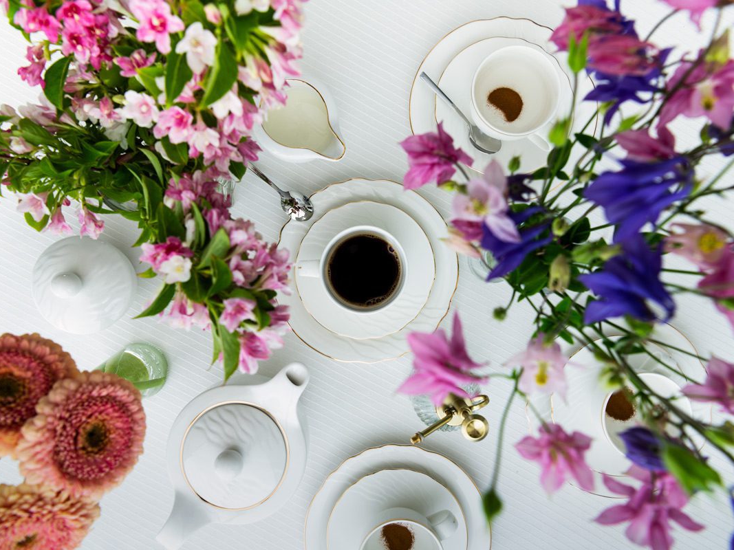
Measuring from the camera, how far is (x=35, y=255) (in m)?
0.68

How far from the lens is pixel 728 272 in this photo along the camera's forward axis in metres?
0.27

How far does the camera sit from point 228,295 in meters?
0.38

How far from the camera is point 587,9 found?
0.31 m

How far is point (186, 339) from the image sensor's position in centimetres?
68

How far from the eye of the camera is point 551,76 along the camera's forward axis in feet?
1.91

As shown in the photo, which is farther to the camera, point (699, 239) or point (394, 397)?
point (394, 397)

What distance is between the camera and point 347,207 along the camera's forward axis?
634mm

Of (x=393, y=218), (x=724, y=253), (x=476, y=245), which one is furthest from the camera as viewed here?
(x=393, y=218)

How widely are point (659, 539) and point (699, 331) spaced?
1.36 feet

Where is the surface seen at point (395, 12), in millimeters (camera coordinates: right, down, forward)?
(36, -336, 647)

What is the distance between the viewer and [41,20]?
358 mm

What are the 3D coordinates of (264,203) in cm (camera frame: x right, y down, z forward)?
(-13, -9, 66)

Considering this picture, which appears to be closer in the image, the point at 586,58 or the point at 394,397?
the point at 586,58

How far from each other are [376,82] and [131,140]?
33cm

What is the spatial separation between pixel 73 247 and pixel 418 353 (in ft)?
1.48

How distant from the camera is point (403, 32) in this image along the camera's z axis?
25.5 inches

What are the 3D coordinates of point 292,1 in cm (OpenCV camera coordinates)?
(-5, -17, 31)

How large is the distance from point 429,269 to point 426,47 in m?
0.29

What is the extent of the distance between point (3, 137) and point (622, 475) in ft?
2.34

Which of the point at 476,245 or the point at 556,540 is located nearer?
the point at 476,245

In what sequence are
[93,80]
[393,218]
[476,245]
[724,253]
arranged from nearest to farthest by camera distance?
[724,253] → [476,245] → [93,80] → [393,218]

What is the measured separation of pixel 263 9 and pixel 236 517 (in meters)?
0.55
